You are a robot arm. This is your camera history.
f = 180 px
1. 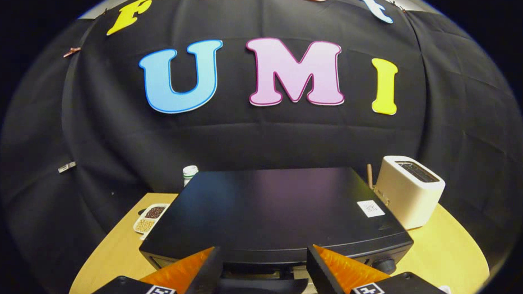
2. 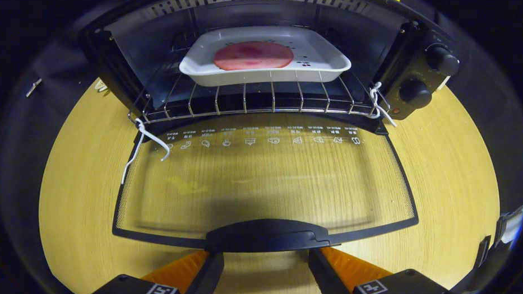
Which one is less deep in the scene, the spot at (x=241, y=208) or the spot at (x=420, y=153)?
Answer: the spot at (x=241, y=208)
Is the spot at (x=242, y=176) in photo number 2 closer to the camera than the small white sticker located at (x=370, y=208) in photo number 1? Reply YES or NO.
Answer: YES
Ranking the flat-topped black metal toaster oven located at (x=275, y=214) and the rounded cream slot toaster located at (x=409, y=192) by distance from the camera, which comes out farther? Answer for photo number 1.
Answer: the rounded cream slot toaster
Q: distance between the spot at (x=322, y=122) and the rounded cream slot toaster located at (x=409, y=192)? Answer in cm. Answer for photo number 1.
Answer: 43.0 centimeters
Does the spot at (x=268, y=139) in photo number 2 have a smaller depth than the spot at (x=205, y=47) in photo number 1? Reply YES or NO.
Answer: YES
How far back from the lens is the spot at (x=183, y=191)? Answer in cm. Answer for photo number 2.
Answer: 17.0 centimeters
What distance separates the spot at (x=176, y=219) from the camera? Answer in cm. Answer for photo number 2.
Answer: 15.5 centimeters
